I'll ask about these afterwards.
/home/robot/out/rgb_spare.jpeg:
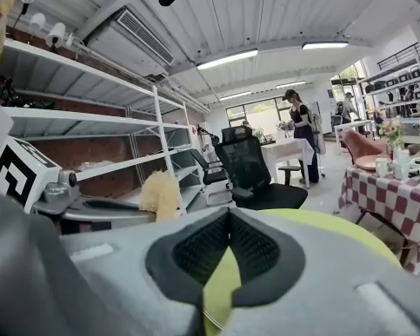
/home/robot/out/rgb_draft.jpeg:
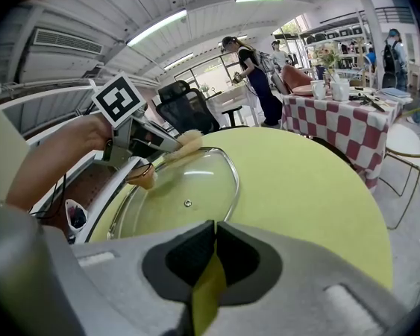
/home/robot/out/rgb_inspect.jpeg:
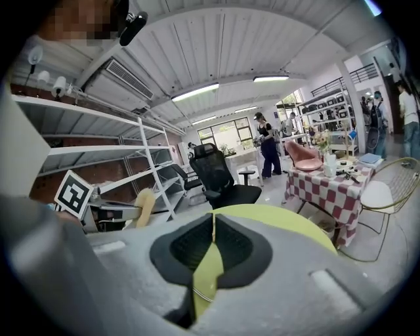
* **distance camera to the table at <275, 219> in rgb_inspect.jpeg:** 1.0 ft.
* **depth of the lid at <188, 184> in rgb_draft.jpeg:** 0.7 ft.
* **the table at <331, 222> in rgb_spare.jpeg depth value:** 1.0 ft.
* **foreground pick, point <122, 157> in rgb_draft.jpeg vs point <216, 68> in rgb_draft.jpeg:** Point <122, 157> in rgb_draft.jpeg.
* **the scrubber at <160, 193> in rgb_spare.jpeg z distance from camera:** 0.5 ft.
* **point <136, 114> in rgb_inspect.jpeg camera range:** 6.7 ft.
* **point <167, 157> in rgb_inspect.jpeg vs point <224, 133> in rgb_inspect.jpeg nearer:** Point <167, 157> in rgb_inspect.jpeg.
